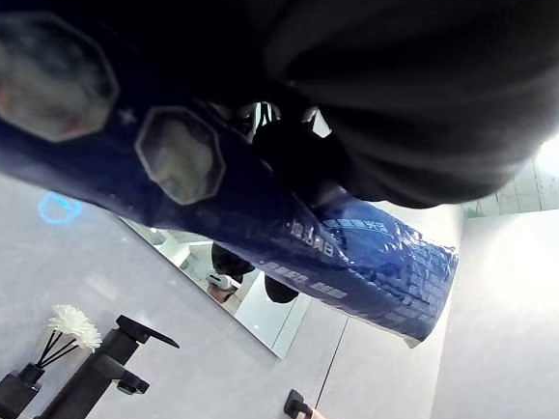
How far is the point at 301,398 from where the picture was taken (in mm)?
721

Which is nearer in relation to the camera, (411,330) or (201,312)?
(411,330)

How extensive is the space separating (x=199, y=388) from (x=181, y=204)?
0.60 metres

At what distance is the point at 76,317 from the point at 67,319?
1.1 cm

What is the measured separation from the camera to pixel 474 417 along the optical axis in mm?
1166

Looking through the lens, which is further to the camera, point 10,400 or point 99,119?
point 10,400

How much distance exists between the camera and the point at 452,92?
5.1cm

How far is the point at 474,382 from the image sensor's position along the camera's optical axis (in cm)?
126.0

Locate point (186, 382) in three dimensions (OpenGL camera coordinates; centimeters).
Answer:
(-17.4, -32.5, -52.7)

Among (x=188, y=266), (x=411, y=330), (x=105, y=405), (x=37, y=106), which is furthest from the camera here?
(x=188, y=266)

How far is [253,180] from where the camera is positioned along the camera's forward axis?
83 millimetres

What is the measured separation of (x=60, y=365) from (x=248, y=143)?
1.623 feet

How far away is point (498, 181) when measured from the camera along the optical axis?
74 mm

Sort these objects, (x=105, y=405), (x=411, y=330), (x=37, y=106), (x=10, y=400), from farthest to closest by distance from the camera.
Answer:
(x=105, y=405) → (x=10, y=400) → (x=411, y=330) → (x=37, y=106)

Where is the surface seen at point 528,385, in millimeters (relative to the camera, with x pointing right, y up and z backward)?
(1023, -724, -1163)

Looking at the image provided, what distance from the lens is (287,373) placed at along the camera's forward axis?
27.86 inches

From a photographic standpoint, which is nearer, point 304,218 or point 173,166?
point 173,166

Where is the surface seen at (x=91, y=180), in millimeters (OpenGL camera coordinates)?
(-40, 6, -62)

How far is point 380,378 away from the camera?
1012mm

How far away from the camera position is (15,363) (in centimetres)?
36.2

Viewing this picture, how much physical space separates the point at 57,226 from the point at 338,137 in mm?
483

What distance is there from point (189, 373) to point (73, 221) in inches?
13.29
